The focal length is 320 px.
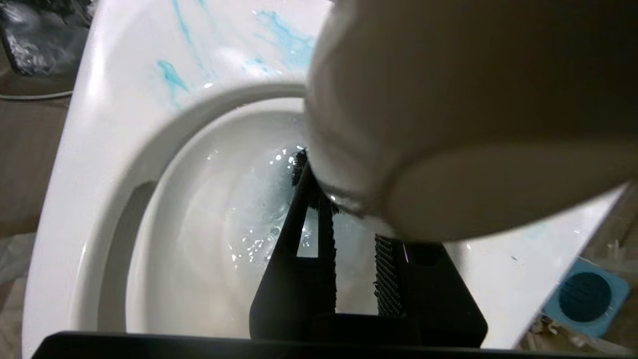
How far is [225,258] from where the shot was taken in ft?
1.240

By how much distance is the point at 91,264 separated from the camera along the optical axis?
24.0 centimetres

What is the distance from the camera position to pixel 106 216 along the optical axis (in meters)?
0.237

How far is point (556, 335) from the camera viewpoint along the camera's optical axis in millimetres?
545

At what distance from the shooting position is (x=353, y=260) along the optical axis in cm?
37.7

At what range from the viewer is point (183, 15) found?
207 millimetres

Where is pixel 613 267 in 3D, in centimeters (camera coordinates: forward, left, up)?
(49.5, -46.4, -13.7)

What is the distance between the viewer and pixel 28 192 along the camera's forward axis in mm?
620

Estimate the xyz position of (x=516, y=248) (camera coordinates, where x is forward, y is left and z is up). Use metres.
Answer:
(0.221, -0.138, -0.048)

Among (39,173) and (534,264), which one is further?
(39,173)

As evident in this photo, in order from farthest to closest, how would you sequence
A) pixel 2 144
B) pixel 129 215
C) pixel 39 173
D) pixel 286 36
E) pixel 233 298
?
1. pixel 39 173
2. pixel 2 144
3. pixel 233 298
4. pixel 129 215
5. pixel 286 36

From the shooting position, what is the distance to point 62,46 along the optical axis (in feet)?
1.272

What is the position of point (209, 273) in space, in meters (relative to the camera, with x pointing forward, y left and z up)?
(0.369, 0.128, -0.109)

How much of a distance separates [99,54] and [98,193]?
0.315 ft

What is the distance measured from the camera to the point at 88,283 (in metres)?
0.245

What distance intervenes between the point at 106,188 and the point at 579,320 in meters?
0.629

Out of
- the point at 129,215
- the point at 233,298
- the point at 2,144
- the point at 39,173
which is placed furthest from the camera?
the point at 39,173

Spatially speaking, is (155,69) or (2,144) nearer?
(155,69)

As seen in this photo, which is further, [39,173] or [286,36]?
[39,173]

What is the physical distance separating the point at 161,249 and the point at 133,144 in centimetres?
13.6

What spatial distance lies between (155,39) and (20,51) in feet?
0.924

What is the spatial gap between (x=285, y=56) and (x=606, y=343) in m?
0.604

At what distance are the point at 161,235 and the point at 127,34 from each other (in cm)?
18.5
